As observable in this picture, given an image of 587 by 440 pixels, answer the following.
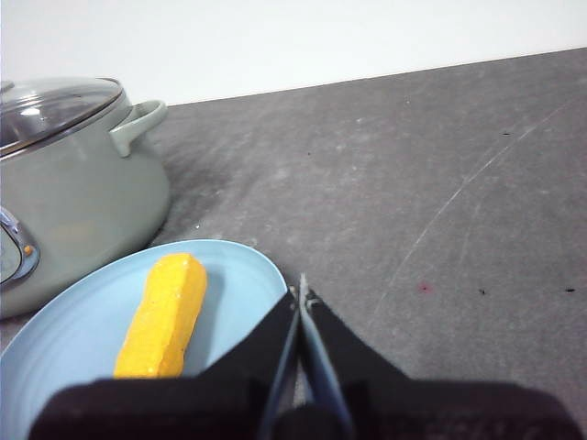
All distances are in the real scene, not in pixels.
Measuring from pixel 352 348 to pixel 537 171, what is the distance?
1.179 feet

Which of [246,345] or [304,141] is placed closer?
[246,345]

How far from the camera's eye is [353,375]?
7.9 cm

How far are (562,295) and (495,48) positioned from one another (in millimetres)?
528

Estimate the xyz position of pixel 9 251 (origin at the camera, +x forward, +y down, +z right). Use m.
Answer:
(0.295, 0.023, -0.207)

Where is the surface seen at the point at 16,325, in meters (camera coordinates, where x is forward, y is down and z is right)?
(0.341, 0.088, -0.233)

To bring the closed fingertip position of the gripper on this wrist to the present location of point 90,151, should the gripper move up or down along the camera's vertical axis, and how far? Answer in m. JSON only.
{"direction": "up", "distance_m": 0.078}

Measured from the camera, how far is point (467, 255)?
307 millimetres

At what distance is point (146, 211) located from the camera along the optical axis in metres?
0.38

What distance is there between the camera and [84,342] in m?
0.30

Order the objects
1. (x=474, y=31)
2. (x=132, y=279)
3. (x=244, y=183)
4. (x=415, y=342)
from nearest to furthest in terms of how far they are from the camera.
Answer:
1. (x=415, y=342)
2. (x=132, y=279)
3. (x=244, y=183)
4. (x=474, y=31)

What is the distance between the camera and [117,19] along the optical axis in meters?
0.76

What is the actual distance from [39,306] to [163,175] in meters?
0.16

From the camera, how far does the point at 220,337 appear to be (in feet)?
0.92

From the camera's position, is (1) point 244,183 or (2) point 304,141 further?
(2) point 304,141

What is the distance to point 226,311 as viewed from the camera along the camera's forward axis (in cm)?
30.3

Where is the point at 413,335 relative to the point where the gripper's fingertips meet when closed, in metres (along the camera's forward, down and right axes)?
(0.126, 0.047, 0.070)

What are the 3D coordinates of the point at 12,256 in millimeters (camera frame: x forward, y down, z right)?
(296, 27, -206)

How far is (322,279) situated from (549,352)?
0.502 feet

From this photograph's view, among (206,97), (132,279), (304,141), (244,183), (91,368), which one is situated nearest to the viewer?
(91,368)

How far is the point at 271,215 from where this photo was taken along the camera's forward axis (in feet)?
1.35

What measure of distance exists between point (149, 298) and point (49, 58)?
772mm

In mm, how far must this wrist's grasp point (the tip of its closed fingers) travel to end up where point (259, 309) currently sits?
171

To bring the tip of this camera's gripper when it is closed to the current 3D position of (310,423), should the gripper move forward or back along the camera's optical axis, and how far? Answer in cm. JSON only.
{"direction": "back", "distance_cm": 6.8}

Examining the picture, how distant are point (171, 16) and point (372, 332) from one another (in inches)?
27.27

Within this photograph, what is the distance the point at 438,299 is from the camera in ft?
0.91

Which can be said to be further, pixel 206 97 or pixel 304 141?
pixel 206 97
